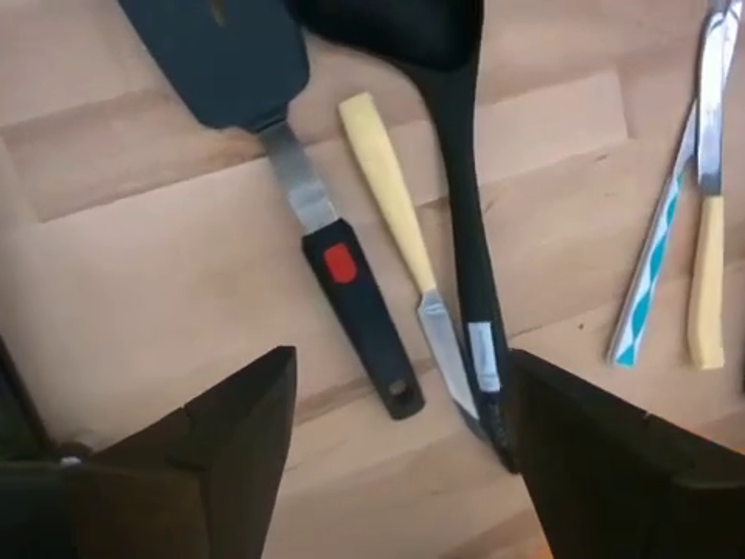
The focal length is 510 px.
How far left or right should I steer the arm to line up with the utensil at (230,55) in centimetres? Roughly 7.1 cm left.
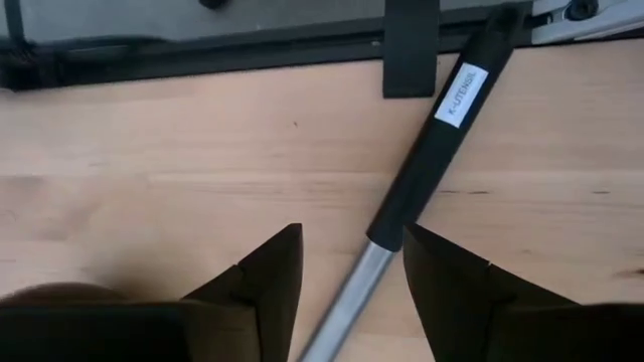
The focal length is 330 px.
How far left or right should I steer the arm to line up with the silver shaft at (325,345) in centimetres? Roughly 1.0 cm left.
